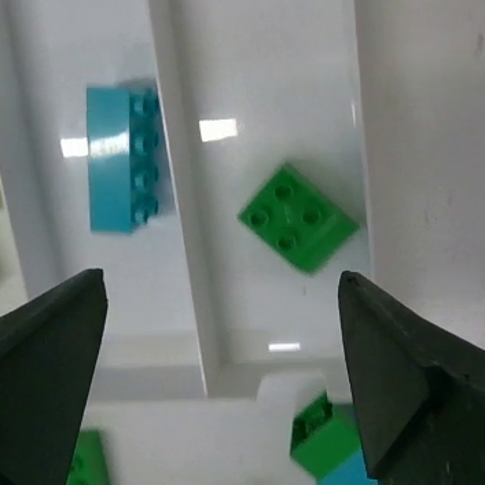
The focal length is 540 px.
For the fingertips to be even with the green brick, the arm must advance 7 centimeters.
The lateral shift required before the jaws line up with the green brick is 3 centimeters to the right.
